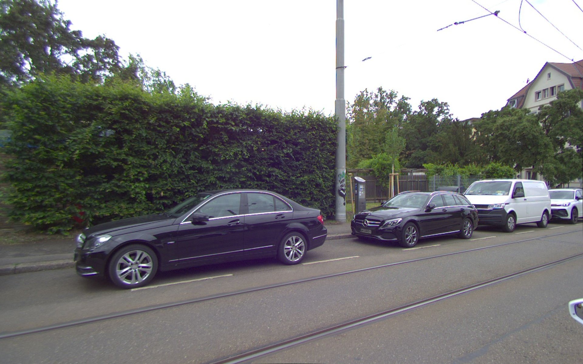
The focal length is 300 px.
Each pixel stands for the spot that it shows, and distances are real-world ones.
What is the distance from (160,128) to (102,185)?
2001 mm

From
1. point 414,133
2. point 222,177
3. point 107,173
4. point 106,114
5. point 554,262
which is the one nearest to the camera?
point 554,262

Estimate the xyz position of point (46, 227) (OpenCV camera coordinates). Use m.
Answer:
(-6.15, 1.03, 7.44)

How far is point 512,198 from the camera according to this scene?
11168 mm

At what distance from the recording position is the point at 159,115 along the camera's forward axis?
8.13 metres

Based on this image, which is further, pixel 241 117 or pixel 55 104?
pixel 241 117

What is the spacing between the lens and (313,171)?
35.8 ft

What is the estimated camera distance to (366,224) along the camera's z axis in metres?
7.98

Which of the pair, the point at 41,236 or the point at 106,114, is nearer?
the point at 41,236

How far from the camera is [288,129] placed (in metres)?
10.5

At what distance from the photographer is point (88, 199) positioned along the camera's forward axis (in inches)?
296

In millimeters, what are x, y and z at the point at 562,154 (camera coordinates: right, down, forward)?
(20395, -2131, 22682)

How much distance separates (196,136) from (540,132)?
1063 inches

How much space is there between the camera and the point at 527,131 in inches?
924

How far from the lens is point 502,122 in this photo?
24639 millimetres

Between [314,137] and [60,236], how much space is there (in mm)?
8183

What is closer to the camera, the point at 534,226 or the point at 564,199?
the point at 534,226

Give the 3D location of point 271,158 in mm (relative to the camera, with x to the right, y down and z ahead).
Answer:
(-780, -887, 10598)

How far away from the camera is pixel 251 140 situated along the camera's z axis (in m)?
9.90

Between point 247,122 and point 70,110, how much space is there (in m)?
4.58

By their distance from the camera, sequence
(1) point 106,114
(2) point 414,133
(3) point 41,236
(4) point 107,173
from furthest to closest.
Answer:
(2) point 414,133, (4) point 107,173, (1) point 106,114, (3) point 41,236

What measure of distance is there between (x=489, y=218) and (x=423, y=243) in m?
4.43

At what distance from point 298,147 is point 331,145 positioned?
2.17 m
